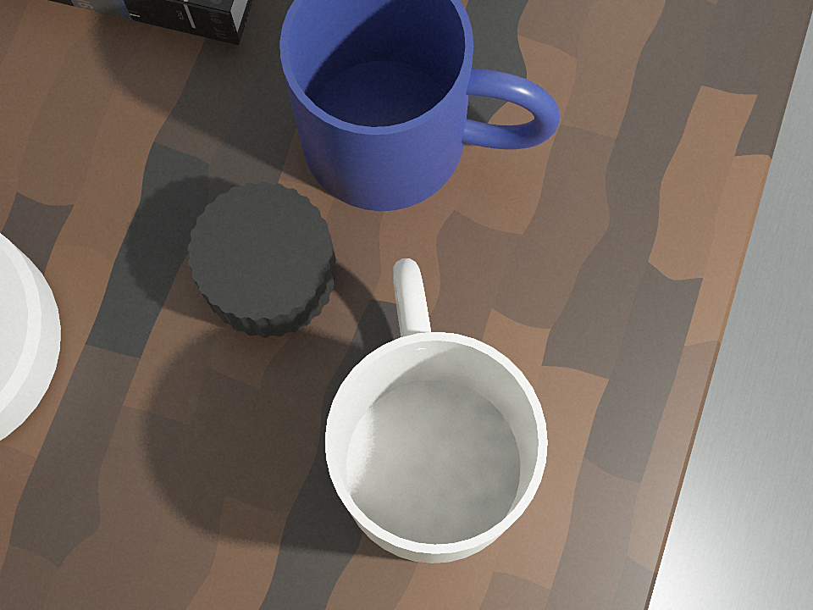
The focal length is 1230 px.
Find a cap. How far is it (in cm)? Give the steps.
Position in the image: (263, 259)
Opposite edges: (241, 186), (283, 333)
Apparent size = sqrt((283 - 241)**2 + (333 - 186)**2) = 153 px
True size ~ 6.2 cm
Distance = focal length * true size / apparent size = 1230 * 6.2 / 153 = 49.8 cm
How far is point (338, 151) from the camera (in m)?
0.465
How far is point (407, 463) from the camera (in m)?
0.493
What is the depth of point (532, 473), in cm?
42.5
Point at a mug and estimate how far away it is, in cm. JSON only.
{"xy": [434, 438], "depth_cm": 49.5}
